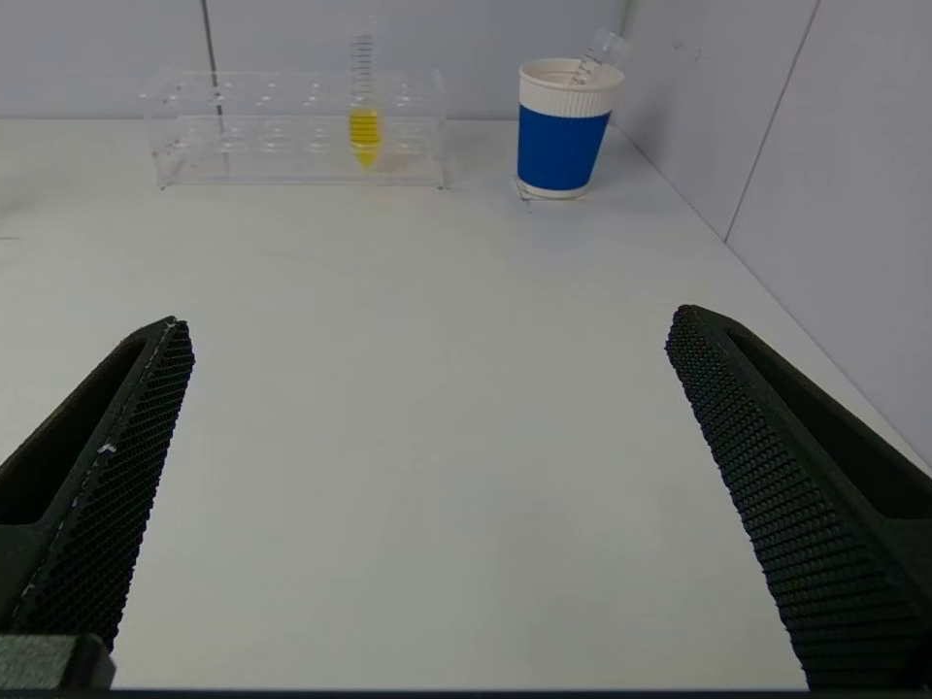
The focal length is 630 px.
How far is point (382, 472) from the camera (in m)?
0.284
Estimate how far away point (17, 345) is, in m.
0.353
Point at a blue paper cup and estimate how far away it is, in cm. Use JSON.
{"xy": [564, 108], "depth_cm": 45.6}
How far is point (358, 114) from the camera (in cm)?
49.3
